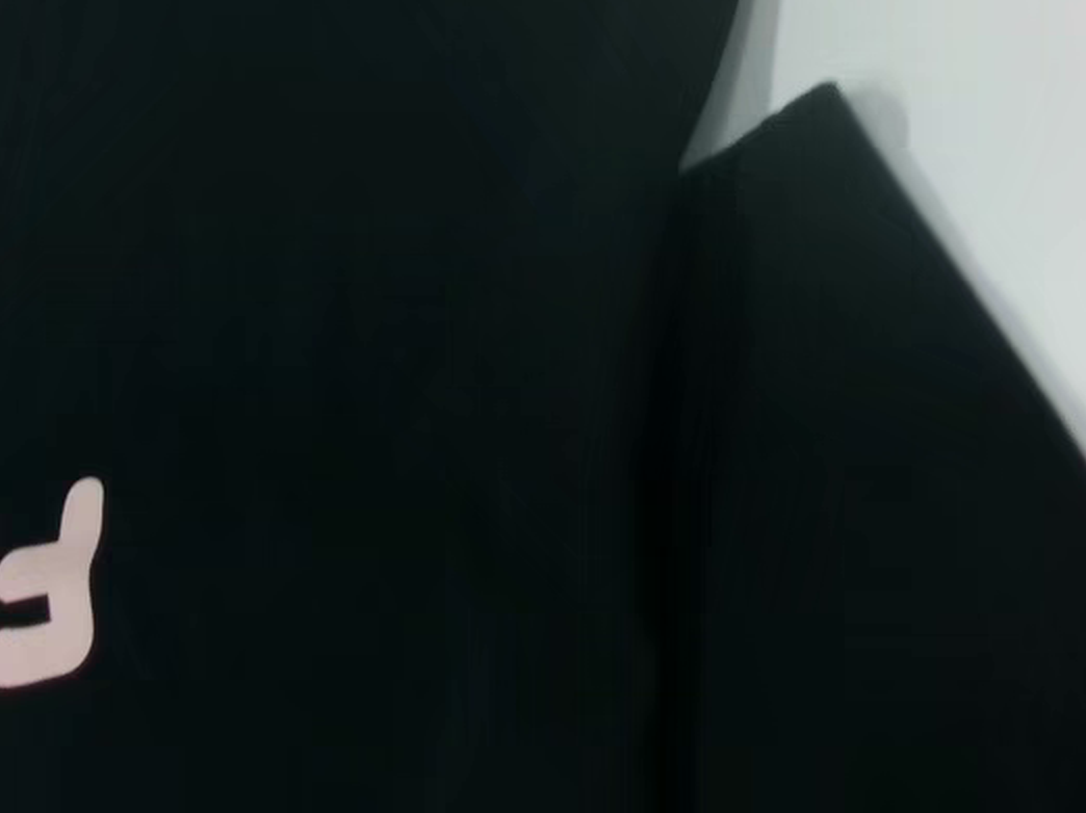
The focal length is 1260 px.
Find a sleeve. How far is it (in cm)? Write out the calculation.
Location: (891, 500)
Edge pixels: (652, 449), (1080, 449)
Size in the image = 1080 - 652 = 428 px
Real size: about 7.5 cm
Depth = focal length * real size / size in the image = 1260 * 7.5 / 428 = 22.1 cm
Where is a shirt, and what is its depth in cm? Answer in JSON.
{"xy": [331, 233], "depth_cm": 30.0}
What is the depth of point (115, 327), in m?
0.323
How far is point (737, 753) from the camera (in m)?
0.212
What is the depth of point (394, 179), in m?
0.297
